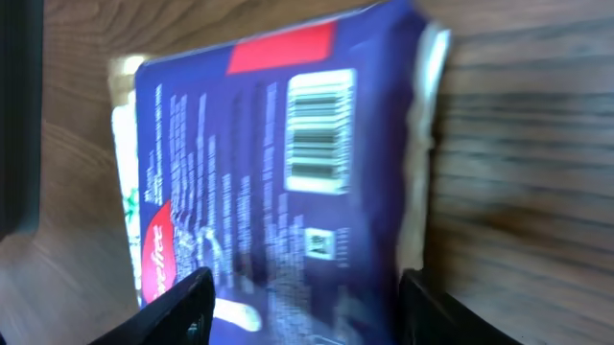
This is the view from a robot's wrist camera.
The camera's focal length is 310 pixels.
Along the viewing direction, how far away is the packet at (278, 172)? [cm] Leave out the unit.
9.0
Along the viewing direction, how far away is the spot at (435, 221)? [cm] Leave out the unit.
12.3
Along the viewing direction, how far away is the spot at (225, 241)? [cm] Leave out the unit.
10.5
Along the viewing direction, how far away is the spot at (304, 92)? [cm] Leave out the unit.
8.6
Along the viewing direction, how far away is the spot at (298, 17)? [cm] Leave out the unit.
15.1
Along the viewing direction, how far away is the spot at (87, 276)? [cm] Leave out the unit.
31.7
